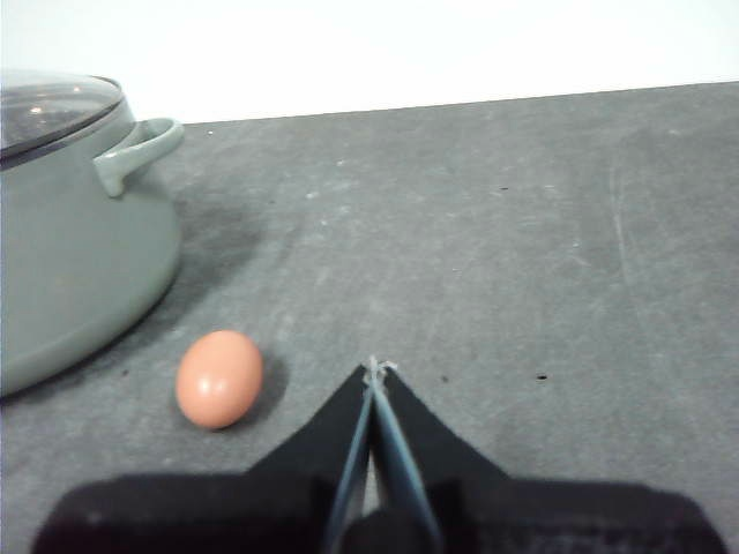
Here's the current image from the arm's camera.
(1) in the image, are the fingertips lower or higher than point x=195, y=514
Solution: Higher.
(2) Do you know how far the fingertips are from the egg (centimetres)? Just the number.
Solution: 15.3
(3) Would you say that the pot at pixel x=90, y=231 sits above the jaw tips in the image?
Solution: Yes.
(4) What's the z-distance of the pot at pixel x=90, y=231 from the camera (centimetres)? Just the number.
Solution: 29.4
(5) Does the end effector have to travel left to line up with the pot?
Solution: Yes.
